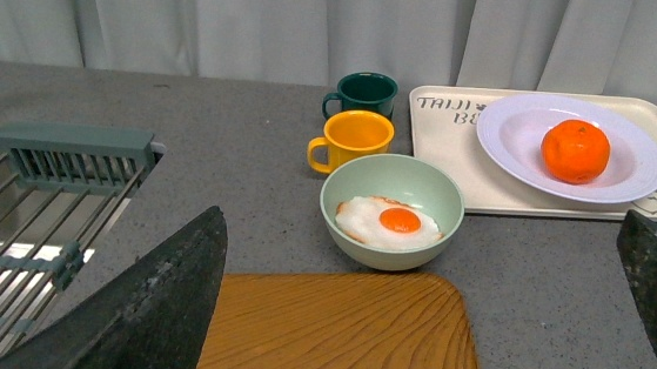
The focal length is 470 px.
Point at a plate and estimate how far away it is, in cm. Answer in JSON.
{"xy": [515, 122], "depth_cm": 64.1}
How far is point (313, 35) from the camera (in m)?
0.681
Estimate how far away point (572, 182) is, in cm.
54.4
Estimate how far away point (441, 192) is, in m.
0.470
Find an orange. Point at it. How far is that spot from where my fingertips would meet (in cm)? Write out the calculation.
Where the fingertips would meet: at (422, 224), depth ≈ 10.2 cm
Orange: at (576, 148), depth ≈ 52.5 cm
Ahead = object depth − fingertip depth = 52.5 − 10.2 = 42.3 cm
Right of the fingertips ≈ 21.6 cm
Down from the fingertips ≈ -0.7 cm
Straight-line distance = √(ahead² + right² + down²) = √(42.3² + 21.6² + (-0.7)²) = 47.5 cm
